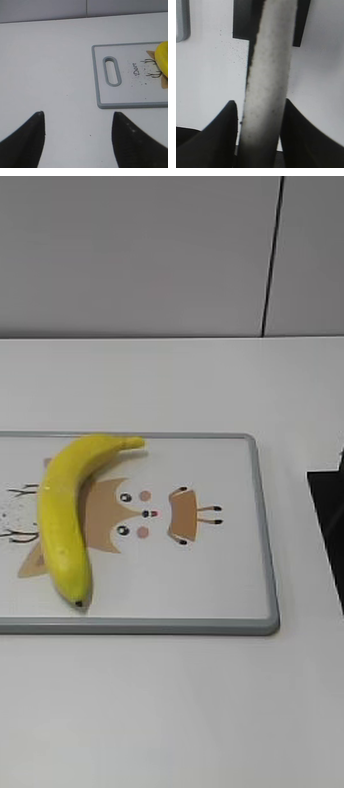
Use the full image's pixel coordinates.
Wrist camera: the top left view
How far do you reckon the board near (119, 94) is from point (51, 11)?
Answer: roughly 16.9 inches
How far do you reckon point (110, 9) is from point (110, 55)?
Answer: roughly 9.5 inches
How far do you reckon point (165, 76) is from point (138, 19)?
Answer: roughly 11.4 inches
